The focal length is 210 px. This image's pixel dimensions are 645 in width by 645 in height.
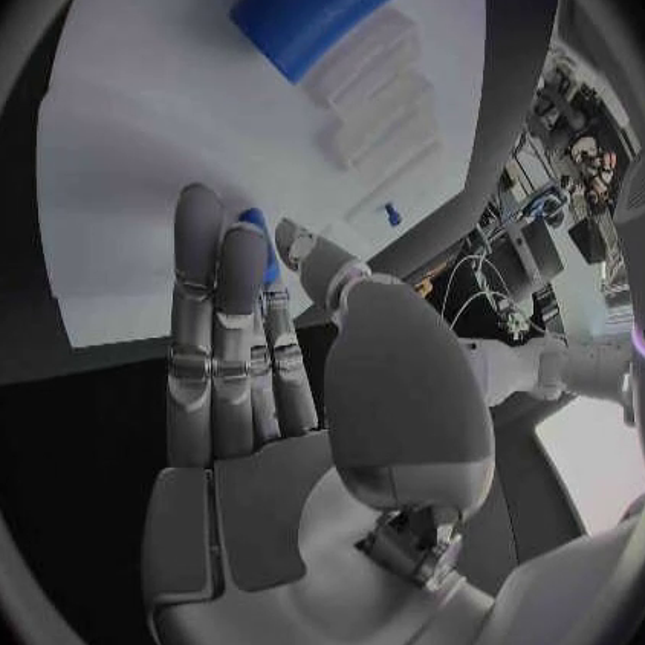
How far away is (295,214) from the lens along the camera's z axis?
0.538ft

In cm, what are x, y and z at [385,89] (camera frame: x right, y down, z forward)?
(4.0, -11.3, 9.0)

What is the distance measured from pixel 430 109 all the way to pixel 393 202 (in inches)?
3.87

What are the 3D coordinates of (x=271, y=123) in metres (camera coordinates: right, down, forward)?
(-0.027, -0.086, 0.088)

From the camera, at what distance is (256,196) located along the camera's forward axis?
12.8 centimetres

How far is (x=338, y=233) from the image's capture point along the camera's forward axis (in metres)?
0.220

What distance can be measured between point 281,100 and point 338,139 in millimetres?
48

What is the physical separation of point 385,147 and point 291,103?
0.085m

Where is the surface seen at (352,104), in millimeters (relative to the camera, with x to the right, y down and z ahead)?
(18, -103, 95)

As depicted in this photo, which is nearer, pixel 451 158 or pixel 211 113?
pixel 211 113

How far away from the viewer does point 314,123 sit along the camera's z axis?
99mm

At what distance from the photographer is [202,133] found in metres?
0.074

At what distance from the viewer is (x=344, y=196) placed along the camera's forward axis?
169mm

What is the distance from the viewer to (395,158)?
14.7cm

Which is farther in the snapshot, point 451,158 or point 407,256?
point 407,256

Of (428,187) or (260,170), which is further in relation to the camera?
(428,187)

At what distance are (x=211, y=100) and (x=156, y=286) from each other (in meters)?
0.134

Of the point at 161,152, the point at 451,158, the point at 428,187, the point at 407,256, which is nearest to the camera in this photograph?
the point at 161,152

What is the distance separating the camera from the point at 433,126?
12.7cm

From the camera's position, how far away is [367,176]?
0.516ft

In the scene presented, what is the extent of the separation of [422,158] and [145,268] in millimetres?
249

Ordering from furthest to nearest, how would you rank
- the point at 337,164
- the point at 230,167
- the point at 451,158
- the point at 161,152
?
the point at 451,158 → the point at 337,164 → the point at 230,167 → the point at 161,152

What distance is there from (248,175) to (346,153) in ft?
0.231
